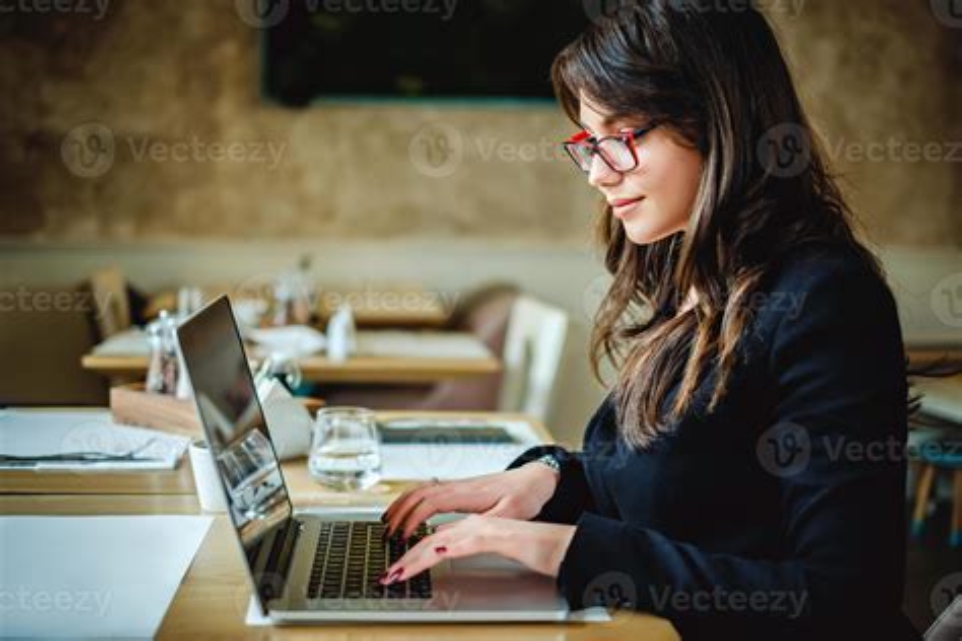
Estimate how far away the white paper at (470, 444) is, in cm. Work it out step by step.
Edge pixels: (380, 441), (544, 441)
True span ~ 27.5 cm
Span in the image = 544 - 380 = 164 px
Focal length ~ 1090 px
Depth = focal length * true span / span in the image = 1090 * 27.5 / 164 = 182.8 cm
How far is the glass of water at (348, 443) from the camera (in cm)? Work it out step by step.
Edge pixels: (345, 407), (345, 490)
True span ~ 12.3 cm
Span in the image = 490 - 407 = 83 px
Depth = focal length * true span / span in the image = 1090 * 12.3 / 83 = 161.5 cm
